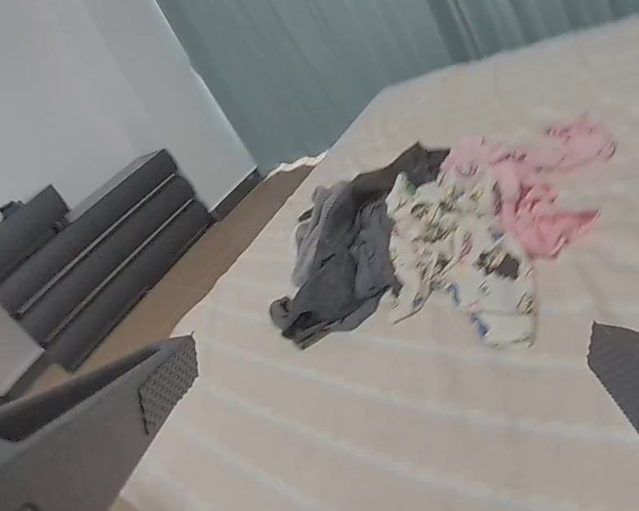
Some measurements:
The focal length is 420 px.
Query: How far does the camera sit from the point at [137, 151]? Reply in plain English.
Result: From the lens, the point at [137, 151] is about 250.0cm away.
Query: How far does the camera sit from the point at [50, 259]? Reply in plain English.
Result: From the lens, the point at [50, 259] is about 186.8cm away.
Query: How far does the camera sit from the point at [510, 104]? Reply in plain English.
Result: From the lens, the point at [510, 104] is about 89.9cm away.
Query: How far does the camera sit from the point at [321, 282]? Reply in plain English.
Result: From the lens, the point at [321, 282] is about 65.3cm away.
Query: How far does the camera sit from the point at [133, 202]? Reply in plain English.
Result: From the lens, the point at [133, 202] is about 219.4cm away.
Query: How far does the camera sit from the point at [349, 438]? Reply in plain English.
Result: From the lens, the point at [349, 438] is about 50.2cm away.
